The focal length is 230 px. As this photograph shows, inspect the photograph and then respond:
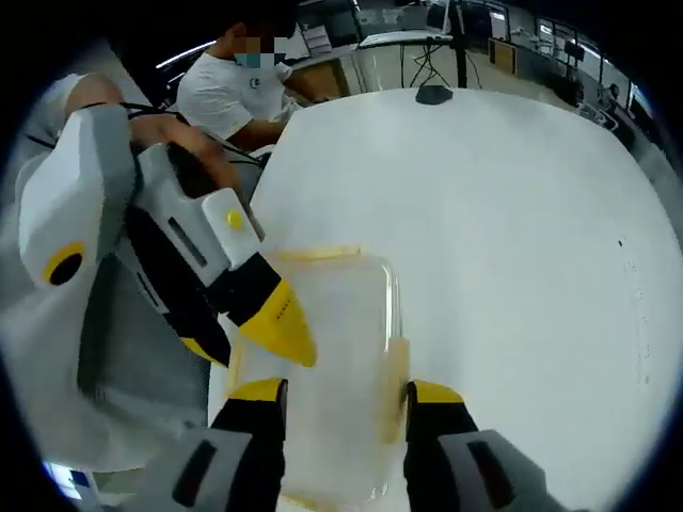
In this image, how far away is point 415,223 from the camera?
23.5 centimetres

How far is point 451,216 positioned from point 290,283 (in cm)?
19.6

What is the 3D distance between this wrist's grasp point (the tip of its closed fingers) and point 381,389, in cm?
6.8

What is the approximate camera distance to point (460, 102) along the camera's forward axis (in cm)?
34.3

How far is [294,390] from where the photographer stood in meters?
0.191

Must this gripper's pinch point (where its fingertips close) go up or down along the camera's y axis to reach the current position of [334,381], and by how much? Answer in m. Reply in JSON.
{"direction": "down", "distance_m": 0.044}

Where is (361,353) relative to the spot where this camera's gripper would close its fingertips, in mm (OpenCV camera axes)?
(5, 19, 64)

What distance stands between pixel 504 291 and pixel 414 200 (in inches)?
5.77

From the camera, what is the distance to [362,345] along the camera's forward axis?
195 millimetres

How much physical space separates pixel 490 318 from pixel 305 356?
163mm

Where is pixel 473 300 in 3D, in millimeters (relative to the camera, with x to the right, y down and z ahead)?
(121, 27, 182)

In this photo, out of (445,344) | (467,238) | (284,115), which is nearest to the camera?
(445,344)

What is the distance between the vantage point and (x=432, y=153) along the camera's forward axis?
0.281 m

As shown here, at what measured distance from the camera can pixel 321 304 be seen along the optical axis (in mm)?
223

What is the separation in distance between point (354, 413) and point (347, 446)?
0.034 m

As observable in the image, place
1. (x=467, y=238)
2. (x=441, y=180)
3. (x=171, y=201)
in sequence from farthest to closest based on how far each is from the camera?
(x=441, y=180)
(x=467, y=238)
(x=171, y=201)

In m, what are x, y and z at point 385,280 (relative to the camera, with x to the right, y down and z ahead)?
(0.041, 0.009, 0.216)

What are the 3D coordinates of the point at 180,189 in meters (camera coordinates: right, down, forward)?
(-0.063, -0.032, 0.067)

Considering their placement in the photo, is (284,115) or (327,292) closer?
(327,292)

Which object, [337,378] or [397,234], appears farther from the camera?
[397,234]

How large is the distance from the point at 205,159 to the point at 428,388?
15.3 cm

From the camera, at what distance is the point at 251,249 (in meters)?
0.090

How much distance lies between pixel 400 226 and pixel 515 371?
192mm

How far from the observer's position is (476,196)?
0.229 m

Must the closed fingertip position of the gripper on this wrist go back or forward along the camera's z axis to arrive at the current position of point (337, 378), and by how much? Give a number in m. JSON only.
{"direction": "forward", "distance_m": 0.059}

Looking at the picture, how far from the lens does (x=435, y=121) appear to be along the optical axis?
0.321m
